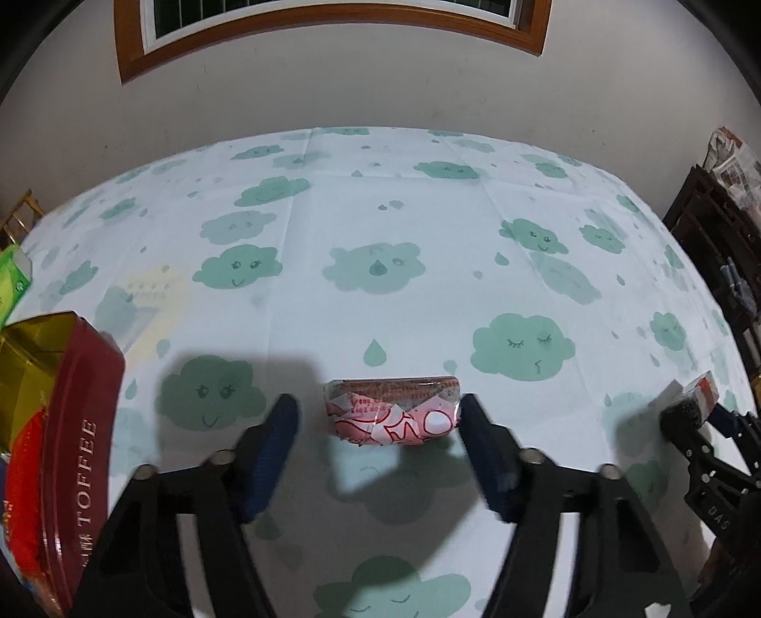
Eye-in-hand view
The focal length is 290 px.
For a two-finger grasp, how wide is the pink-and-white wrapped snack at (393, 411)? Answer: 1.0 inches
depth of the table at (428, 200) Answer: 9.4 inches
Measure the pink-and-white wrapped snack at (393, 411) for me, longest side. Answer: 1.9 inches
how far away is the pink-and-white wrapped snack at (393, 411) from the table at (428, 200) Answer: 7.8 inches
